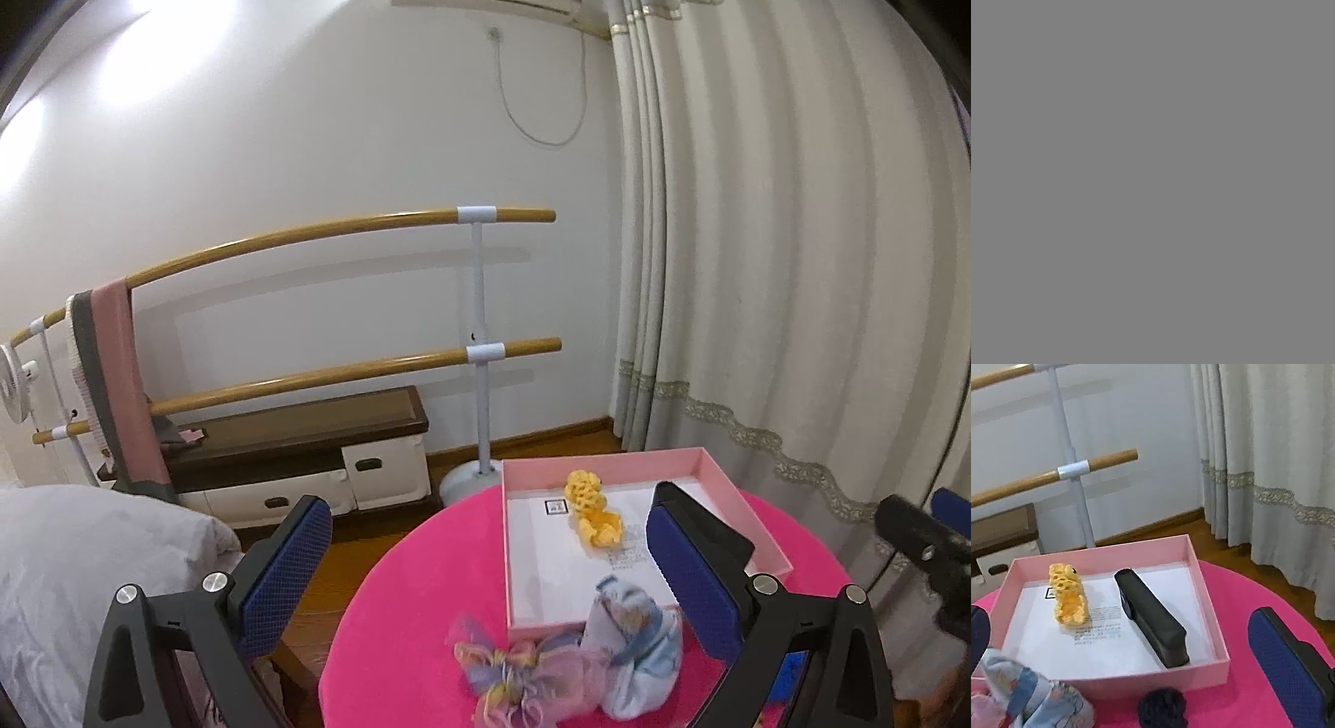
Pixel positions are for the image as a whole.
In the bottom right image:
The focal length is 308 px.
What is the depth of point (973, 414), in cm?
128.6
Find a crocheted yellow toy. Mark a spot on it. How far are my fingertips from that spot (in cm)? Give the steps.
Where the fingertips would meet: at (1119, 607), depth ≈ 12.9 cm
Crocheted yellow toy: at (1068, 599), depth ≈ 40.4 cm
Ahead = object depth - fingertip depth = 40.4 - 12.9 = 27.5 cm
Right of the fingertips ≈ -6.7 cm
Down from the fingertips ≈ 6.8 cm
Total distance = √(ahead² + right² + down²) = √(27.5² + (-6.7)² + 6.8²) = 29.1 cm
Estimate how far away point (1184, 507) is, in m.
1.935
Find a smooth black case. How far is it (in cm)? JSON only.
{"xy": [1149, 619], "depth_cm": 31.6}
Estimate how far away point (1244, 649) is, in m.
0.309
